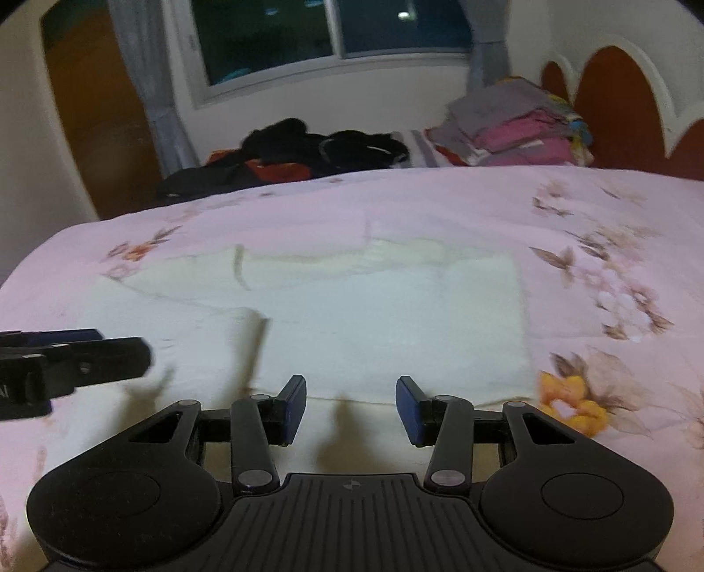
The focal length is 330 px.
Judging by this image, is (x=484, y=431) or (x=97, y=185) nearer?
(x=484, y=431)

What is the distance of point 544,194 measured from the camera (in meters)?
0.37

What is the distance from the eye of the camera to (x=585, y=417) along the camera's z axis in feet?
0.55

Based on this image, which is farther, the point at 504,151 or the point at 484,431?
the point at 504,151

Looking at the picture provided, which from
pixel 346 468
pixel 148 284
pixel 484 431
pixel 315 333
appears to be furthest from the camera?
pixel 148 284

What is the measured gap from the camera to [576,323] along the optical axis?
0.23 meters

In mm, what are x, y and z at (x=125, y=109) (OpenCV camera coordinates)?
(-1489, -1293, 1497)

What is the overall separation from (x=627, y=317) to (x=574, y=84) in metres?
1.54

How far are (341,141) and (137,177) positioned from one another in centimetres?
164.3

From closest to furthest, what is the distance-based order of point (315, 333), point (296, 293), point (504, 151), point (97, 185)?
point (315, 333) < point (296, 293) < point (504, 151) < point (97, 185)

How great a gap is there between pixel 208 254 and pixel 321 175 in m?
0.86

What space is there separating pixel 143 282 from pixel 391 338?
0.31 m

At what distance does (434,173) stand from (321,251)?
0.23 m

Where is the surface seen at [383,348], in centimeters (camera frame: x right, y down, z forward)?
(2.3, 3.0, 22.6)

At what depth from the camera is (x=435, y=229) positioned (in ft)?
1.10

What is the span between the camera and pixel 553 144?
983 mm

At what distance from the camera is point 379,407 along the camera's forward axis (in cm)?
19.3

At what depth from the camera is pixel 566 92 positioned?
1.09 metres

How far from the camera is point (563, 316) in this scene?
0.23m

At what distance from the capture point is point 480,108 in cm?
121.8

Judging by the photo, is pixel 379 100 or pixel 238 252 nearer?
pixel 238 252

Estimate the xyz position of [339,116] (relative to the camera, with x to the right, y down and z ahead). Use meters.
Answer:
(-0.064, -1.069, 1.651)

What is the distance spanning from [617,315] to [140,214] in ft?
2.43
